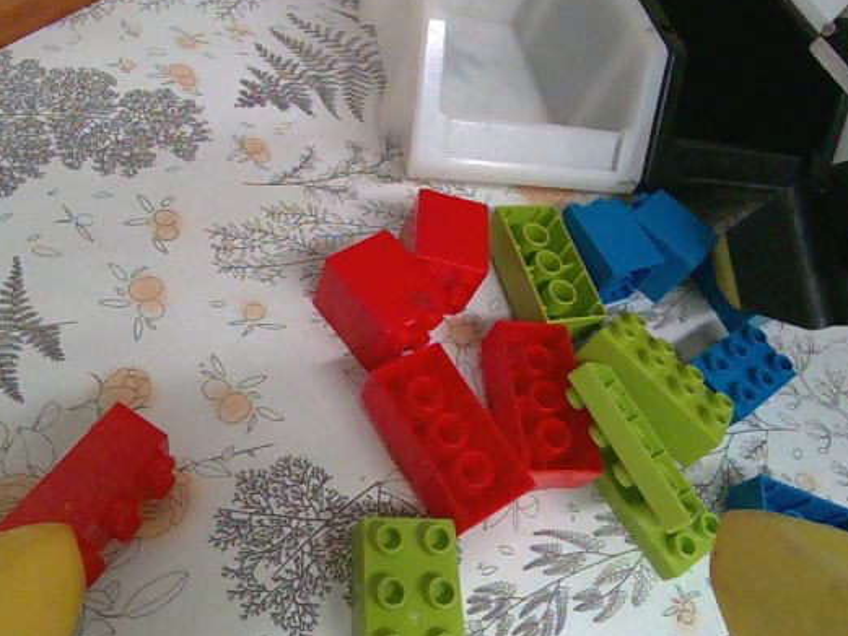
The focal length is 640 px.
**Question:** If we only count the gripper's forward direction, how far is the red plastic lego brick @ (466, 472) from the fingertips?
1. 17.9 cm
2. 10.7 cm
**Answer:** 2

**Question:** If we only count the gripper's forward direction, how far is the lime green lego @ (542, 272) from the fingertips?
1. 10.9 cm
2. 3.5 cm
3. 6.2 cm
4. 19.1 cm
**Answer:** 4

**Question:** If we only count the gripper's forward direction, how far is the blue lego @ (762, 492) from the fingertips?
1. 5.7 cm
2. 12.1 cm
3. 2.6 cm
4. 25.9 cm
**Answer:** 2

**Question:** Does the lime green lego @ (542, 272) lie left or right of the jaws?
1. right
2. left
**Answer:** 1

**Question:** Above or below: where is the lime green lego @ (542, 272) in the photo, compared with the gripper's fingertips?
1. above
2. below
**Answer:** 1

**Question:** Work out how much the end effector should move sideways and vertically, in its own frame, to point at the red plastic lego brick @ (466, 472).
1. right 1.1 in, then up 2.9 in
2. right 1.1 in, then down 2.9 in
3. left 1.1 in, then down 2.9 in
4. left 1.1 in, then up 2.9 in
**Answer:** 2

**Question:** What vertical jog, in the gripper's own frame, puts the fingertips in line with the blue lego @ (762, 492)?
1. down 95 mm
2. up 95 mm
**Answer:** 1

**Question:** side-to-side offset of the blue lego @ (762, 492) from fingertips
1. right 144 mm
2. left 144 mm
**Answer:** 1

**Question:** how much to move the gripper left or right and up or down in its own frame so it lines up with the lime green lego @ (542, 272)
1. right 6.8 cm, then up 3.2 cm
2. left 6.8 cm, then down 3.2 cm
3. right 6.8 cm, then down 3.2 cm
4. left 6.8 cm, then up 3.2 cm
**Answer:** 3

